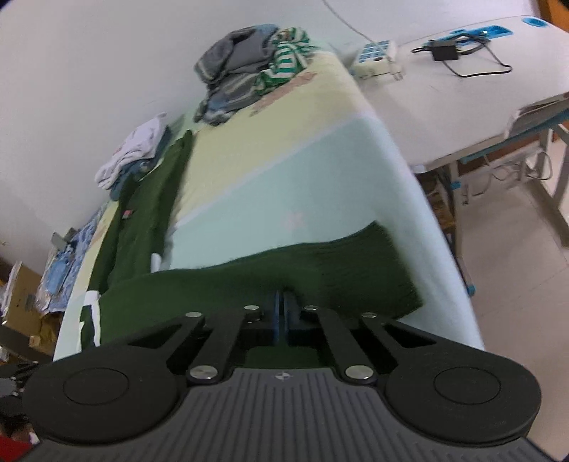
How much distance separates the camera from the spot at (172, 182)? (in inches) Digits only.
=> 15.4
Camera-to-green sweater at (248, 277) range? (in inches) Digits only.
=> 6.8
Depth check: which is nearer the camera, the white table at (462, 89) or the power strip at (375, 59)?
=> white table
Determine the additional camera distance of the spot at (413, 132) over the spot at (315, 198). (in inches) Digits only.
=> 6.1
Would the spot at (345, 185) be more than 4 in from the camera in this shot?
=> yes
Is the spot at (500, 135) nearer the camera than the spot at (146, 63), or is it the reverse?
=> spot at (500, 135)
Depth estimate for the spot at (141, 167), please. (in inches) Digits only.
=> 22.8
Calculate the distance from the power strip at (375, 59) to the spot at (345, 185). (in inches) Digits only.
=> 19.6
